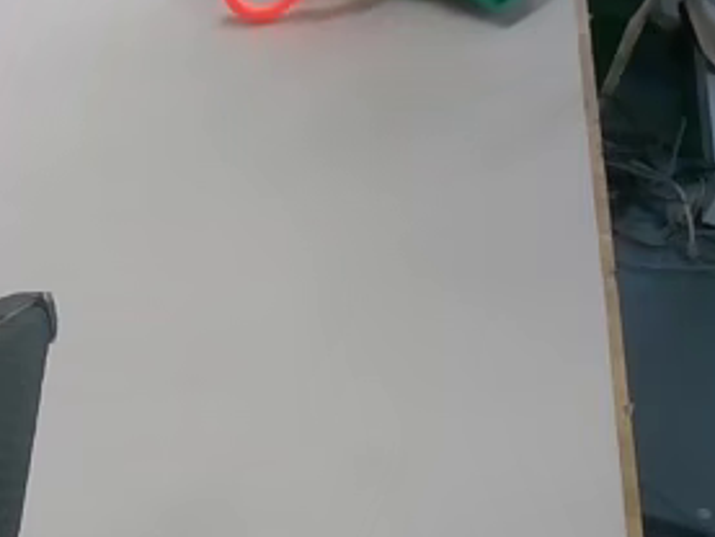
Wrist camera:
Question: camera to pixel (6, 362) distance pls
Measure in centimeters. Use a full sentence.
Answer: The estimated depth of pixel (6, 362) from the camera is 8.7 cm.

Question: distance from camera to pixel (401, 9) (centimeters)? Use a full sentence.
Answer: Looking through the camera, pixel (401, 9) is about 40.0 cm away.

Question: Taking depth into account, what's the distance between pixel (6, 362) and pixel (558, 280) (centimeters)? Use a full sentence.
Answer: Pixel (558, 280) lies at a distance from pixel (6, 362) of about 23.5 cm.

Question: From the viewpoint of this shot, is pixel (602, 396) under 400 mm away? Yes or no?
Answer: yes

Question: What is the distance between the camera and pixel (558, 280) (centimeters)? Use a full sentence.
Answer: Seen from the camera, pixel (558, 280) lies at a depth of 30.4 cm.

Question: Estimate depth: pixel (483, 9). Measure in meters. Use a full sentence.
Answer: The depth of pixel (483, 9) is 0.414 m.

